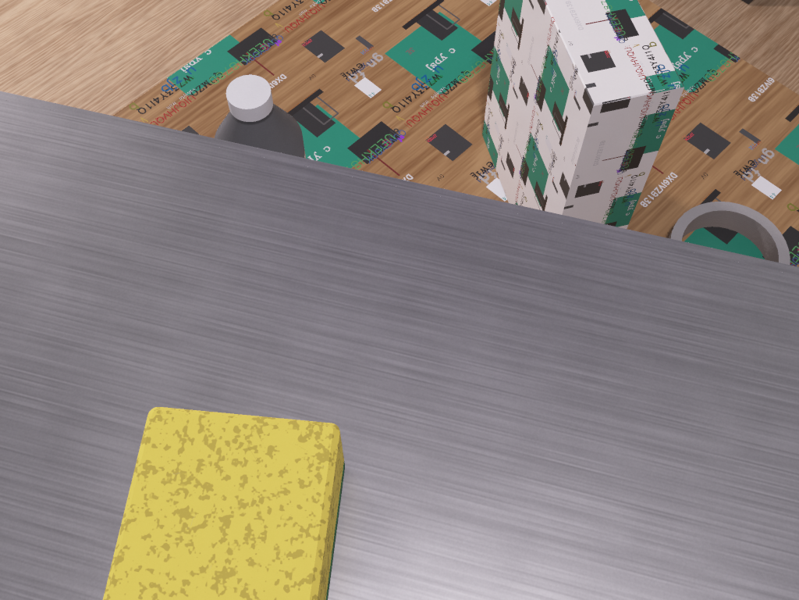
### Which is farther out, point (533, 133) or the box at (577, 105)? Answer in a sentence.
My answer is point (533, 133).

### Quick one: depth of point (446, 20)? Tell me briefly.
Around 88 cm.

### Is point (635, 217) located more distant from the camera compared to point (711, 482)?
yes

